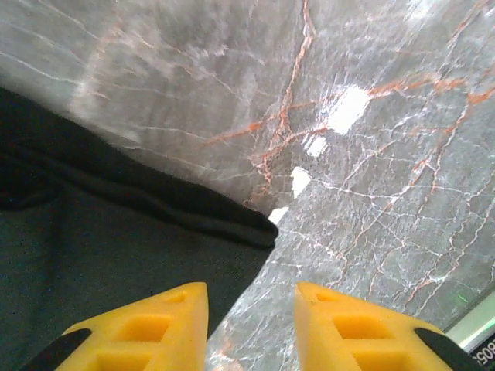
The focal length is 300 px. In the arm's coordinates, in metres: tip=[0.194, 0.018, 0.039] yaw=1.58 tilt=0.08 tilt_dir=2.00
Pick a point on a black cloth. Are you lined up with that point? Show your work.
Black cloth: at (104, 232)
Going straight down, the gripper lands at: (247, 252)
Offset right in the picture ≈ -0.048 m
Offset up in the picture ≈ 0.014 m
Picture right, in the arm's axes = (cos(yaw), sin(yaw)) = (cos(1.58), sin(1.58)) = (-0.009, 1.000)
Picture up, in the arm's axes = (-sin(yaw), cos(yaw)) = (-1.000, -0.009)
Move = offset right × picture right + offset up × picture up = -0.048 × (-0.009, 1.000) + 0.014 × (-1.000, -0.009) = (-0.014, -0.048) m
Goal = tip + move = (0.194, 0.018) + (-0.014, -0.048) = (0.180, -0.030) m
Distance to move = √((-0.014)² + (-0.048)²) = 0.050 m
Lined up (within 0.02 m)? 0.050 ≥ 0.02, so no
